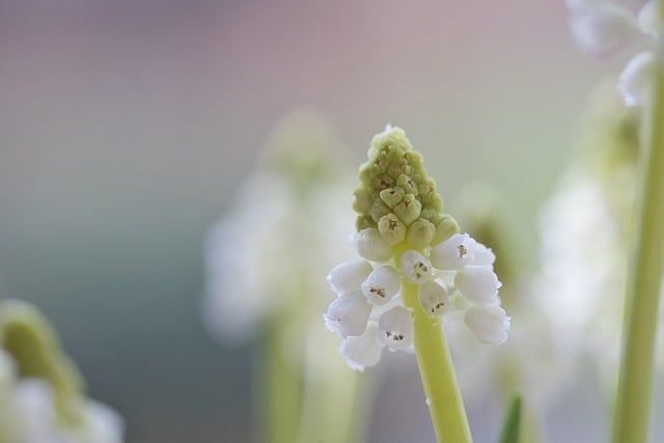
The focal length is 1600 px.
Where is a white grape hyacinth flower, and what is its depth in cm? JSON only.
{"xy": [408, 262], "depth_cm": 16.0}
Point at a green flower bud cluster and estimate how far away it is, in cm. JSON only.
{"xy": [399, 195], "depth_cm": 16.1}
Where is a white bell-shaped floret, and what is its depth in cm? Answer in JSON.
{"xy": [637, 79], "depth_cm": 17.5}
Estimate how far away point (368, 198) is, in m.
0.164
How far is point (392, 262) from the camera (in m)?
0.164
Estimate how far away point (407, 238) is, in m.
0.162
